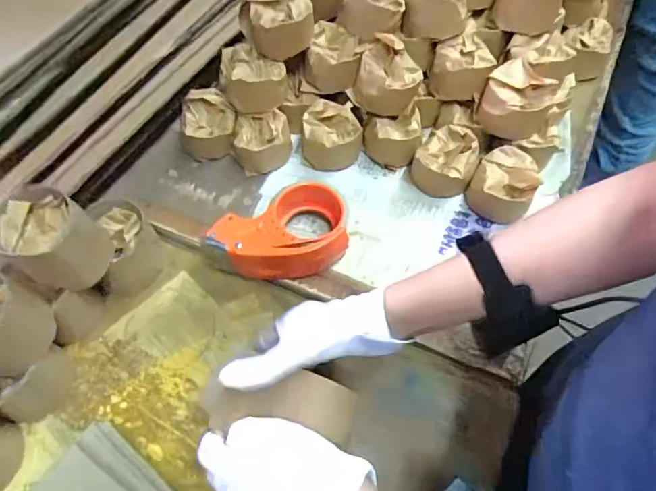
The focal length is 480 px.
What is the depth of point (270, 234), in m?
0.516
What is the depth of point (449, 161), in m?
0.570
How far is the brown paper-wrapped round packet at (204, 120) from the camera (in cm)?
63.1
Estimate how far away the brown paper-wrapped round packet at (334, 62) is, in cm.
61.6
